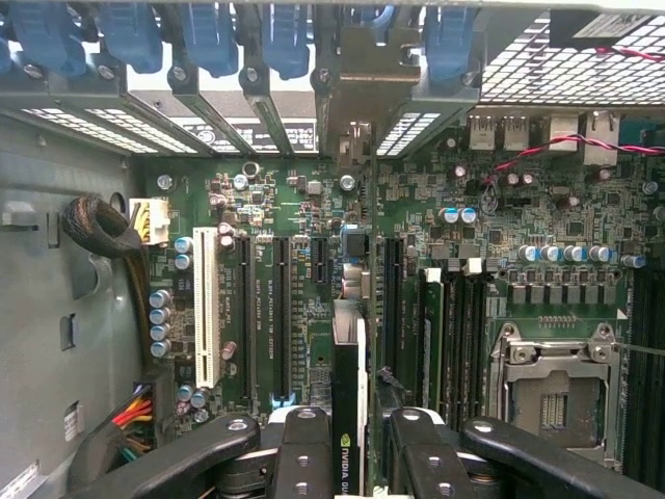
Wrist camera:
Q1. Where in the image do you see the green motherboard, and how far from the camera (in m)?
A1. (290, 218), 0.226 m

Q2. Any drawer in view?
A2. No.

